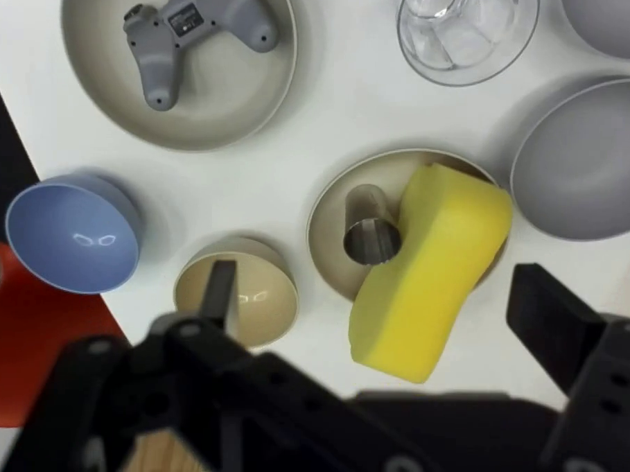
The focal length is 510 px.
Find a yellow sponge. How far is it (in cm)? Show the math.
Position in the image: (434, 267)
Edges: (383, 371), (473, 176)
Size in the image = √((473 − 383)² + (371 − 176)²) = 215 px
Actual size ≈ 21.0 cm
Depth = focal length × actual size ÷ size in the image = 510 × 21.0 ÷ 215 = 49.8 cm
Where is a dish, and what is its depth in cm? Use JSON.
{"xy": [220, 108], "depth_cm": 54.1}
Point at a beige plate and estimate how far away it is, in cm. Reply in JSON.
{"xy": [330, 230], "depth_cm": 61.5}
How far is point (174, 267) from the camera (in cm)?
67.8
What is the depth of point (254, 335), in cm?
65.4
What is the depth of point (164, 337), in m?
0.113
